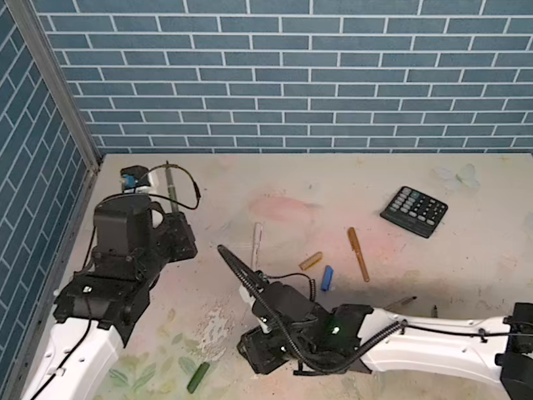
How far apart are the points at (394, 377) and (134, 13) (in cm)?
86.9
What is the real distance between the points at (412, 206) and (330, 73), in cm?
35.5
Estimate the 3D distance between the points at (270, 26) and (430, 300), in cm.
65.3
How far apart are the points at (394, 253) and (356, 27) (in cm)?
48.5
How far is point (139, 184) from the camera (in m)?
0.656
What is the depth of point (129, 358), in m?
0.906
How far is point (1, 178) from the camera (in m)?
0.903
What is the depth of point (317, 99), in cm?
113.4
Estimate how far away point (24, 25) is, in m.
0.958
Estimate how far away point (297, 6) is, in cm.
95.8
